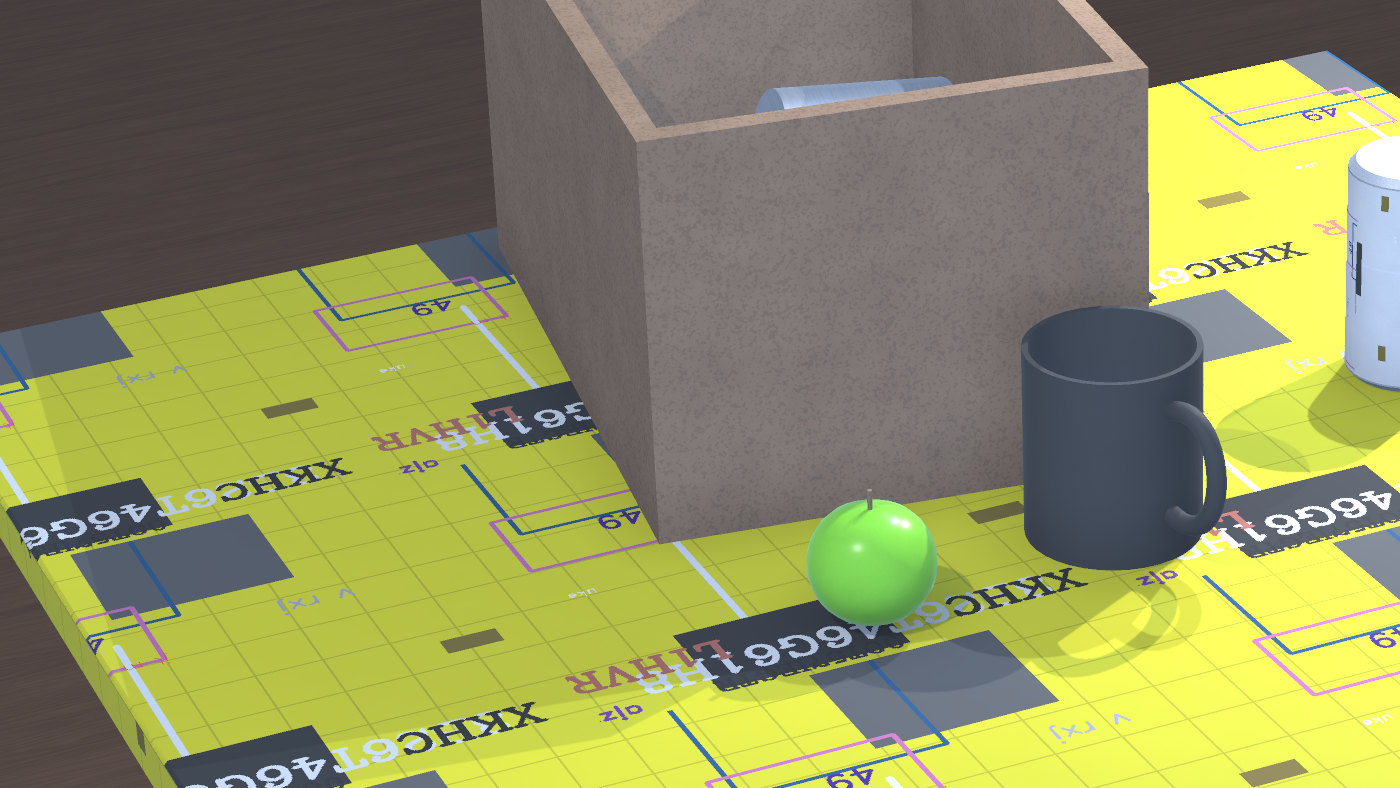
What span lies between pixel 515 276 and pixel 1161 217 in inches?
14.65

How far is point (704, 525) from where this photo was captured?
229.9 centimetres

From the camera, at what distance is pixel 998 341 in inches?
90.43

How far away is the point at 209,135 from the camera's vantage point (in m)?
4.657

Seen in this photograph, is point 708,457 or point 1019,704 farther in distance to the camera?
point 708,457

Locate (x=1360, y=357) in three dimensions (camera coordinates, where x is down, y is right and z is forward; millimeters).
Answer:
(-19, 348, 2412)

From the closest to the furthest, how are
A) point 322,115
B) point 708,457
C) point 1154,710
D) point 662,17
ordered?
1. point 1154,710
2. point 708,457
3. point 662,17
4. point 322,115

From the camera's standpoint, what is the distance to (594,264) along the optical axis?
235.2 centimetres

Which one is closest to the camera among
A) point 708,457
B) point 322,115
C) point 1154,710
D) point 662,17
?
point 1154,710

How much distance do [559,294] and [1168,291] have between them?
343 millimetres

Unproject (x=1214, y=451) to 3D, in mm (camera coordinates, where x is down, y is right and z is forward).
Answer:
(28, 247, 2200)

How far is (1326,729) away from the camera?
2106mm

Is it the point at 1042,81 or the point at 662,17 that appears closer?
the point at 1042,81

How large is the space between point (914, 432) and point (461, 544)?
9.27 inches

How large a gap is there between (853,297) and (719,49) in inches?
14.49

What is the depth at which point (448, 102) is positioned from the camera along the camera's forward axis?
4.705 metres

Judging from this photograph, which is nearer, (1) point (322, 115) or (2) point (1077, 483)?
(2) point (1077, 483)

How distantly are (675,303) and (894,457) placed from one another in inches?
5.93

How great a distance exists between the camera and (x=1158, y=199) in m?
2.645

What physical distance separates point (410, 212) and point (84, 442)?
2.042 meters

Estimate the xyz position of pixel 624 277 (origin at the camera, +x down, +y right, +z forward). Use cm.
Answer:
(-5.8, -3.8, 227.9)

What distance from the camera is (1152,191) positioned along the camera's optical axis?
8.711ft

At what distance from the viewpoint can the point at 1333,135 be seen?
2.715 meters
